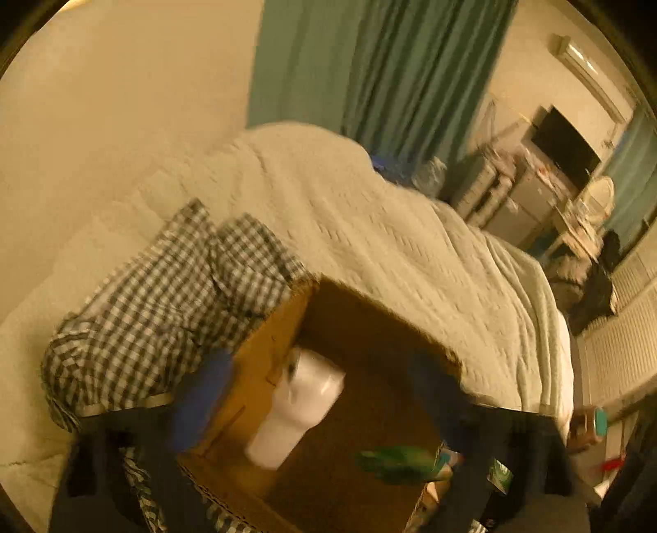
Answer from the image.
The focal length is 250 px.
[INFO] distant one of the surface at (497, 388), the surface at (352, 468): the surface at (497, 388)
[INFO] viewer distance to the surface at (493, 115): 127.7cm
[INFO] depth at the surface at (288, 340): 32.0cm
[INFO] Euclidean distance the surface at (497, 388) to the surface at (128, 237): 69.7cm
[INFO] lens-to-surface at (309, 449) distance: 27.6cm
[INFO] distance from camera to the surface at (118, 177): 31.6cm
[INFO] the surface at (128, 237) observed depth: 28.3cm
